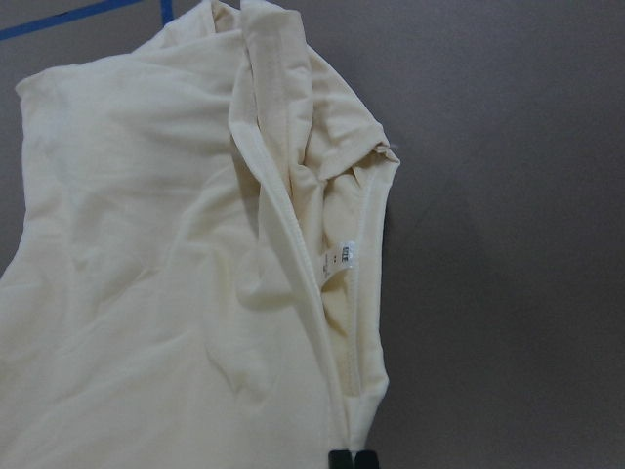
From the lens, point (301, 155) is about 27.8 centimetres away.
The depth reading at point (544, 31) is 31.0 centimetres.
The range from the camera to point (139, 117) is 31.1 centimetres.
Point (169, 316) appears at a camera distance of 29.2 centimetres.
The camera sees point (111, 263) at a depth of 30.6 centimetres.
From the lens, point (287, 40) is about 29.9 centimetres away.
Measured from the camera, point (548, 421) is 27.5 centimetres away.
